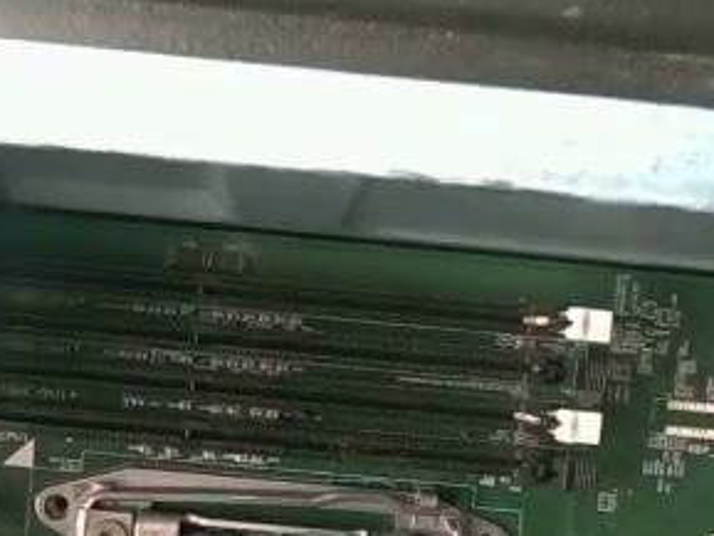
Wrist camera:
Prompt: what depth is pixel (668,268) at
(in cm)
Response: About 21.8 cm

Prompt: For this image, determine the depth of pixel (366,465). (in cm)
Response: About 21.3 cm

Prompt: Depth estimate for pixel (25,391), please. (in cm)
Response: About 21.0 cm

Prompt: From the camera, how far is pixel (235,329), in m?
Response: About 0.213 m

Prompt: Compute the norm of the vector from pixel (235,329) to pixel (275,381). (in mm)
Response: About 14 mm

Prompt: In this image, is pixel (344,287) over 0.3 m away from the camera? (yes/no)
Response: No

